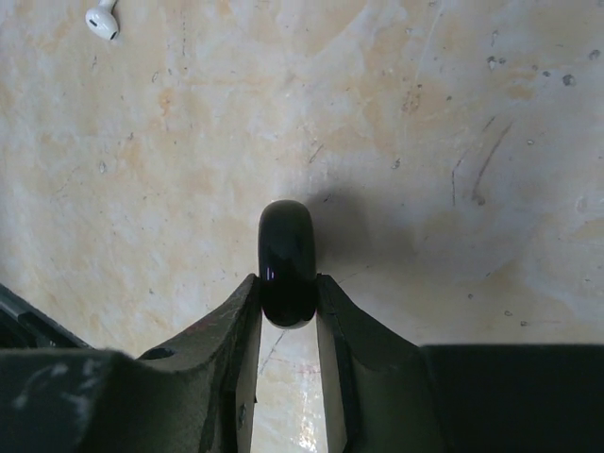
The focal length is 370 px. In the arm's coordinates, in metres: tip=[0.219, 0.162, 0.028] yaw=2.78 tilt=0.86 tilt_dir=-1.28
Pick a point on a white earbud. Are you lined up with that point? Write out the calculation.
White earbud: pixel (101, 21)
Where the gripper would land, going straight down: (318, 267)
Offset right in the image ≈ -0.132 m
Offset up in the image ≈ 0.118 m
Image right, in the arm's axes = (cos(yaw), sin(yaw)) = (cos(2.78), sin(2.78)) = (-0.935, 0.354)
Image up, in the arm's axes = (-sin(yaw), cos(yaw)) = (-0.354, -0.935)
Move = offset right · image right + offset up · image up = -0.132 · (-0.935, 0.354) + 0.118 · (-0.354, -0.935) = (0.082, -0.157) m
Goal = tip + move = (0.219, 0.162) + (0.082, -0.157) = (0.301, 0.005) m
Length of the move = √(0.082² + (-0.157)²) = 0.177 m
Lined up (within 0.02 m)? 0.177 ≥ 0.02, so no
